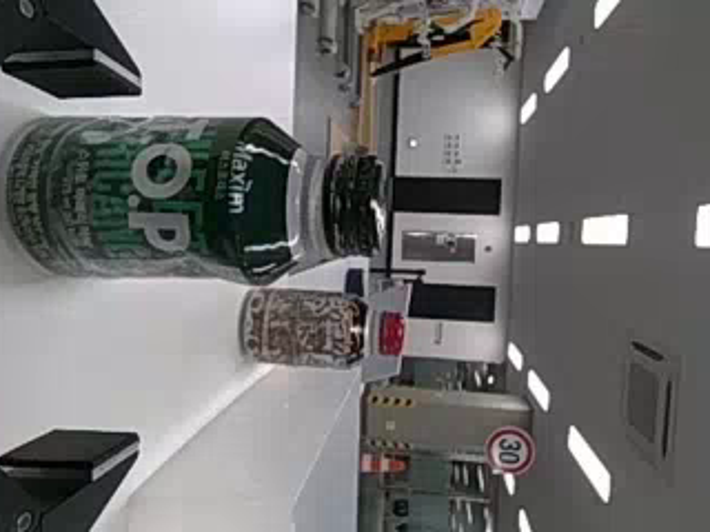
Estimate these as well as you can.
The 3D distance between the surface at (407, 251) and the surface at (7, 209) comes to 265.9 inches.
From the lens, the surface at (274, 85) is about 17.9 inches away.
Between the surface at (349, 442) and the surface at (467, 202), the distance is 250.2 inches.
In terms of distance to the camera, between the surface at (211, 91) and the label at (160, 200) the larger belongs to the surface at (211, 91).
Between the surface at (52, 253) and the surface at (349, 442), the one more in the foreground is the surface at (52, 253).
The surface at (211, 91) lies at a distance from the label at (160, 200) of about 7.8 inches.
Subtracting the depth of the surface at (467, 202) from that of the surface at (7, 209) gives -252.5 inches.
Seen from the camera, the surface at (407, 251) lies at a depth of 270.4 inches.
